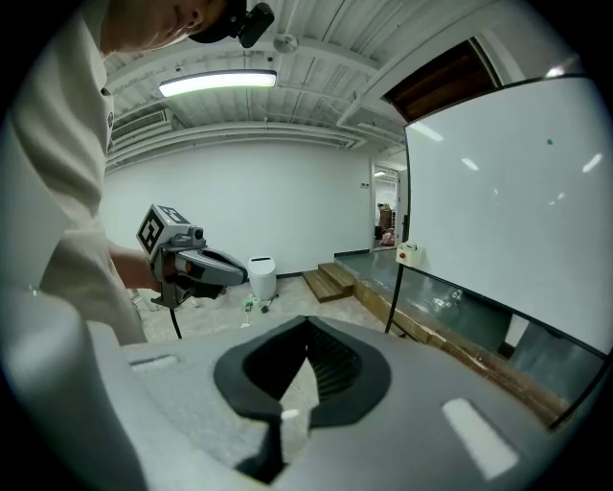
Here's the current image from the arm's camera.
(1) Depth reading at the spot at pixel (293, 236)? (in cm) Digits only.
Solution: 266
(2) What's the z-distance of the spot at pixel (240, 225) from the camera? (in cm) Digits only.
Solution: 238
(3) Compare the depth of the spot at pixel (402, 303) and the spot at pixel (331, 175). Which is farther?
Solution: spot at pixel (331, 175)
(4) Find the real distance, not the image one, between the spot at pixel (293, 236) and the spot at pixel (402, 303). (in cm) Digits only.
Solution: 201
